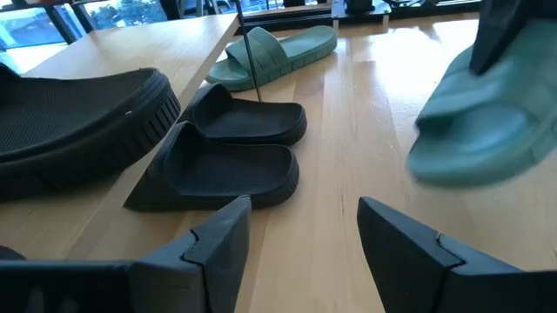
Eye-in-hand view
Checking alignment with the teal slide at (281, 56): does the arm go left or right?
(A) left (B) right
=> (A) left
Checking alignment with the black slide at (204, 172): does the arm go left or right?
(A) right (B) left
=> (B) left
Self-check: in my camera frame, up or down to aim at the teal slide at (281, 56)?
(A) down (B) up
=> (B) up
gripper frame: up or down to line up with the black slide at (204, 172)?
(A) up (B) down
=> (B) down
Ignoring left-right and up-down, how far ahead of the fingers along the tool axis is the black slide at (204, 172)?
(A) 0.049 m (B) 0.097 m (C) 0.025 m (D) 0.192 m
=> (D) 0.192 m
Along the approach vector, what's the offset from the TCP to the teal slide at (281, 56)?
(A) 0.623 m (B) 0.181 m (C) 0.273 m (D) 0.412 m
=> (D) 0.412 m
